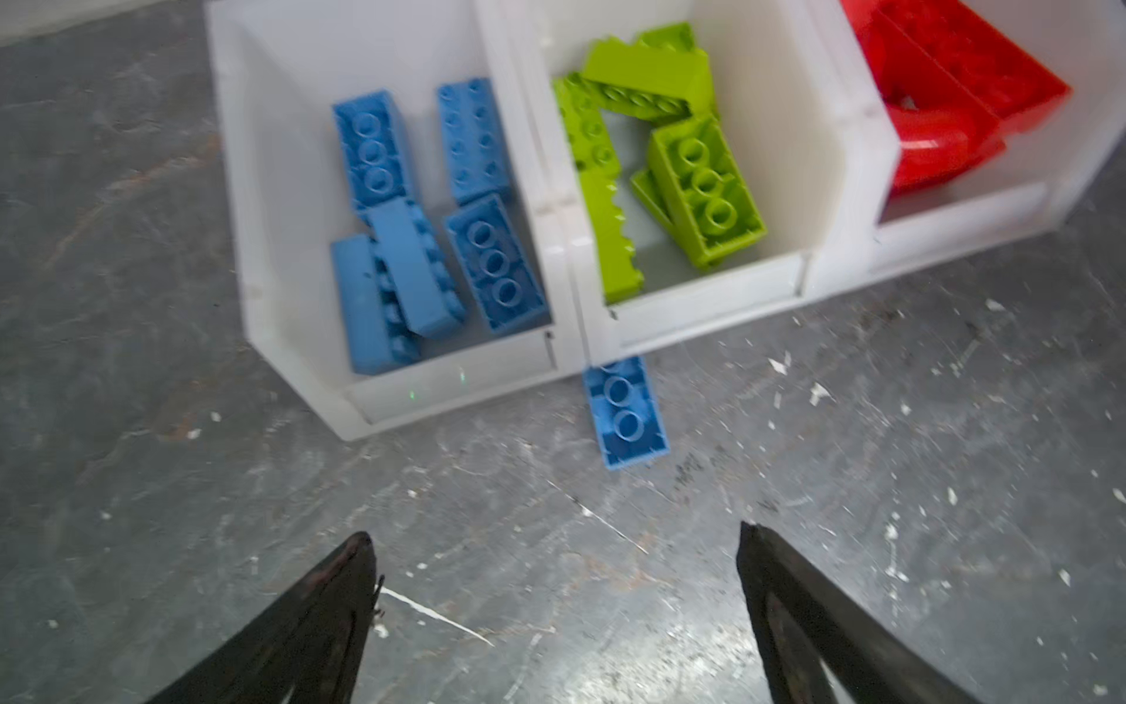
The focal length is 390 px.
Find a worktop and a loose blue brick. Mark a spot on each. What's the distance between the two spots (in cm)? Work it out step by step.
Worktop: pixel (183, 488), depth ≈ 21.4 cm
Loose blue brick: pixel (626, 412), depth ≈ 19.0 cm
Offset across the image ≈ 24.1 cm
Depth offset = 21.4 − 19.0 = 2.4 cm
Straight-line distance = √(offset across the image² + depth offset²) = √(24.1² + 2.4²) = 24.2 cm
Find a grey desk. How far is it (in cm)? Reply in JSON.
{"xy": [183, 535], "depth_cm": 21.0}
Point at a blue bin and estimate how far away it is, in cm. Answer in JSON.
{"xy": [280, 183], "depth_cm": 17.1}
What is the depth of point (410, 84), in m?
0.21
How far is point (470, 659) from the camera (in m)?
0.20
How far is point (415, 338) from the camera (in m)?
0.21
